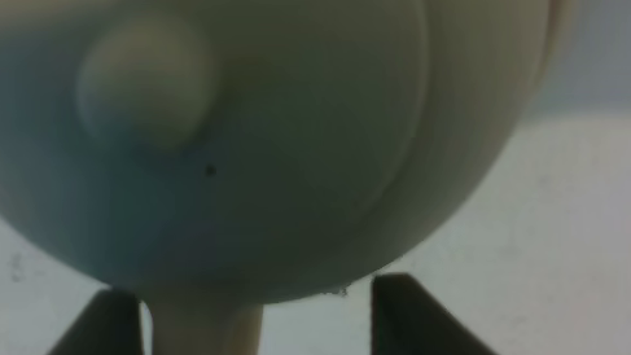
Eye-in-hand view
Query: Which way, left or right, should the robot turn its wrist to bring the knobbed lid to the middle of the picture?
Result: left
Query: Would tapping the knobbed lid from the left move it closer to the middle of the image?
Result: yes
